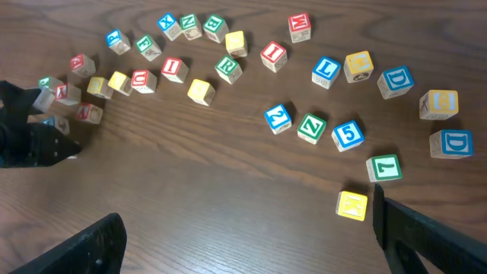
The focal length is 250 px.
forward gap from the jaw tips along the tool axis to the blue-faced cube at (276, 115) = 26 cm
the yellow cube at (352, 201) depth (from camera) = 30 cm
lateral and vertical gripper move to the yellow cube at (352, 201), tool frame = Right 14 cm, down 13 cm
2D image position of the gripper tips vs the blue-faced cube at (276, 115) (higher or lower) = Lower
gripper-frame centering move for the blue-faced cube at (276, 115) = Right 5 cm, down 5 cm
